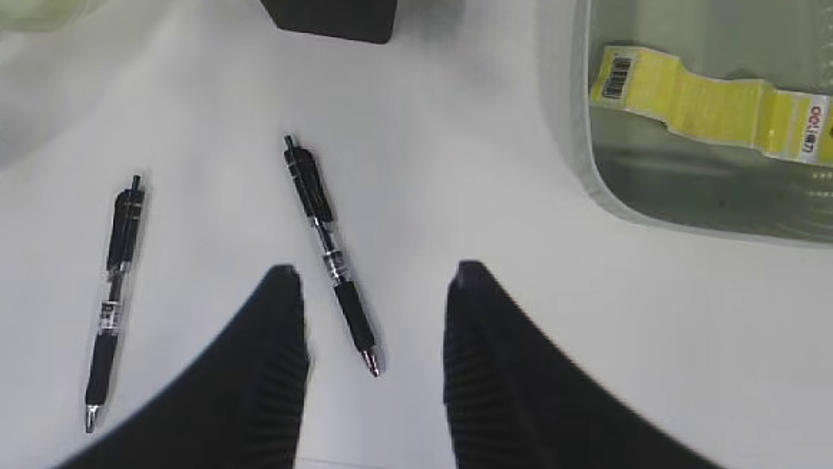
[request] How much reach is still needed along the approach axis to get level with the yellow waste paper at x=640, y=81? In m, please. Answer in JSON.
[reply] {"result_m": 0.267}
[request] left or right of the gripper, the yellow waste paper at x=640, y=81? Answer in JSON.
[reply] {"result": "right"}
